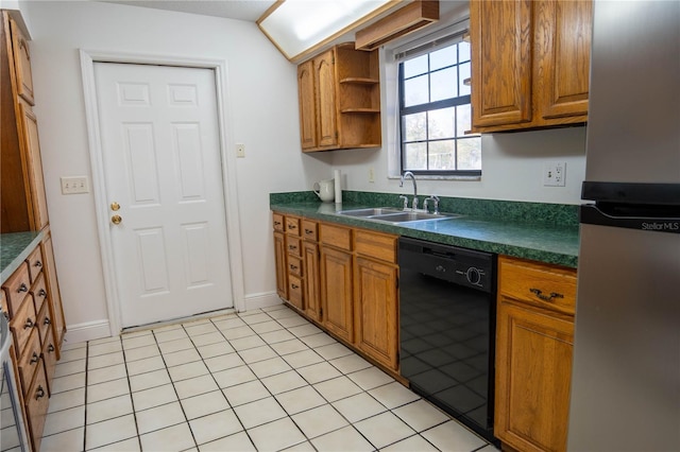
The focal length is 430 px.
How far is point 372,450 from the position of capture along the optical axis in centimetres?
182

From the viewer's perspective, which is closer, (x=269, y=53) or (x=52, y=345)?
(x=52, y=345)

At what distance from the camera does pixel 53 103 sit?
293 centimetres

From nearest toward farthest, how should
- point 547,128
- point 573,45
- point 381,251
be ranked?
point 573,45
point 547,128
point 381,251

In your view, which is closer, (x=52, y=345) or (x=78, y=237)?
(x=52, y=345)

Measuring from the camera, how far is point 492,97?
1.90m

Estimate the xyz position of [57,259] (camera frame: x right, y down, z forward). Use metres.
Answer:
(-1.98, 0.23, 3.03)

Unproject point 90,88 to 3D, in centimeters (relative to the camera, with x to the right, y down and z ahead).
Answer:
(-174, -96, 301)

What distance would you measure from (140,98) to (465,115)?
2358mm

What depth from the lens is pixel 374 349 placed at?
2.48 m

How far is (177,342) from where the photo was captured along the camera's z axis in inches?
121

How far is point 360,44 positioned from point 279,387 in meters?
2.25

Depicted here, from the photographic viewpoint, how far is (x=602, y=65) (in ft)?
3.44

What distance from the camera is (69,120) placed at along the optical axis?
297cm

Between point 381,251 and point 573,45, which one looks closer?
point 573,45

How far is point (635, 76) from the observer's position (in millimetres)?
991

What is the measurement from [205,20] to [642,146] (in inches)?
127

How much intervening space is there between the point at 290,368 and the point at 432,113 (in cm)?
189

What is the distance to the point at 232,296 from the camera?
146 inches

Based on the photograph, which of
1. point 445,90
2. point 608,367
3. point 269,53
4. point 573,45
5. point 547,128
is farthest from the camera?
point 269,53

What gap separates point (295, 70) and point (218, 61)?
0.66 m

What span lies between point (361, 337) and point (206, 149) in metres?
1.98

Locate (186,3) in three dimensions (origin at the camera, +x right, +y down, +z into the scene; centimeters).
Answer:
(-110, -160, 309)
